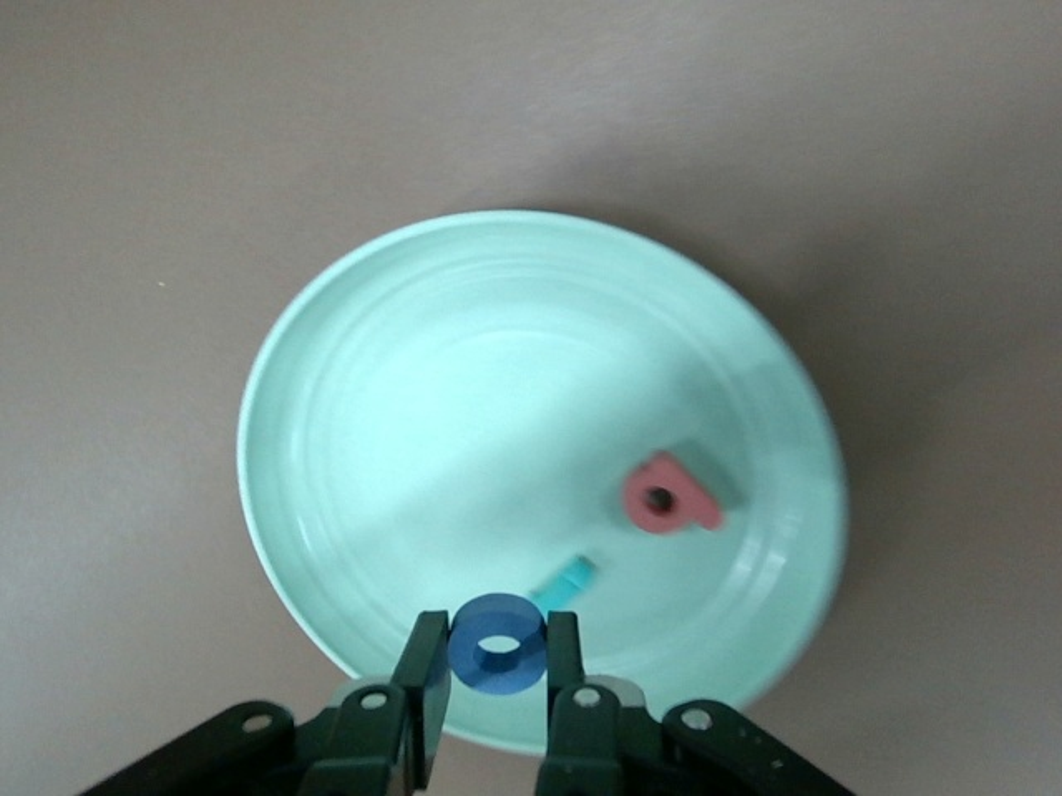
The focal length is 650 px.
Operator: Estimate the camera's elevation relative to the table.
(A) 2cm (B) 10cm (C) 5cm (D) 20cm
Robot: (D) 20cm
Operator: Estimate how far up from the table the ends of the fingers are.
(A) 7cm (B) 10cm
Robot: (A) 7cm
